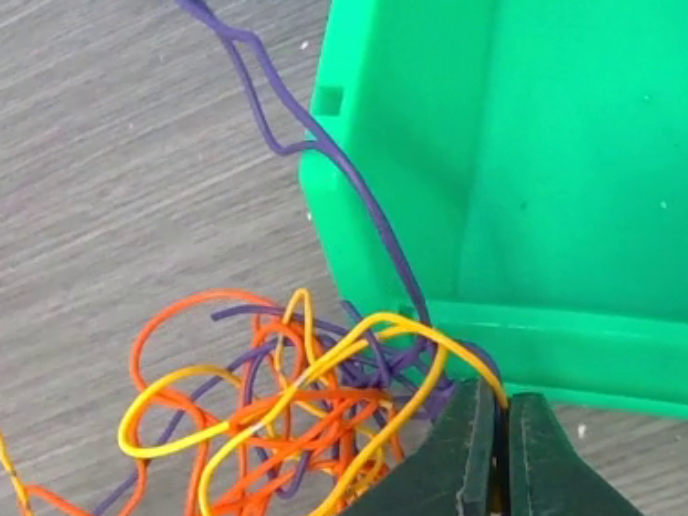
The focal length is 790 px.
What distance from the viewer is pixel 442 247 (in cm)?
21.8

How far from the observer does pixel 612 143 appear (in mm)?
221

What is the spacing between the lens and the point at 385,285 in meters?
0.18

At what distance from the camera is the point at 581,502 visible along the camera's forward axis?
0.279 ft

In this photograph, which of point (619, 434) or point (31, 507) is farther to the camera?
point (31, 507)

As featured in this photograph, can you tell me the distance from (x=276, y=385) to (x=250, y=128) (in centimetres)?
8.6

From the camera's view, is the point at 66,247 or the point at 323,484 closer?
the point at 323,484

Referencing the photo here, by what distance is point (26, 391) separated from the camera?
0.29 meters

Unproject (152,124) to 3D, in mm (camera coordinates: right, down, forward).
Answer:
(-62, -44, 291)

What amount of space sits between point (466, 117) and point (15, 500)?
0.639 feet

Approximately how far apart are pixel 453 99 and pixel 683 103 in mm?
66

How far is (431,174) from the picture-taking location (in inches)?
8.15

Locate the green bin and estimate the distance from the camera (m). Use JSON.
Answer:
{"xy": [652, 358], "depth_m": 0.164}

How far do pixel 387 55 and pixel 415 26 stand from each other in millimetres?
17

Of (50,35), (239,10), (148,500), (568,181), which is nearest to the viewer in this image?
(568,181)

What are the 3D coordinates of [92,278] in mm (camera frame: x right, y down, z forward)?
(-82, 8, 289)

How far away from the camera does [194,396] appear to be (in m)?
0.26

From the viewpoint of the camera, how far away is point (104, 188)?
0.966ft
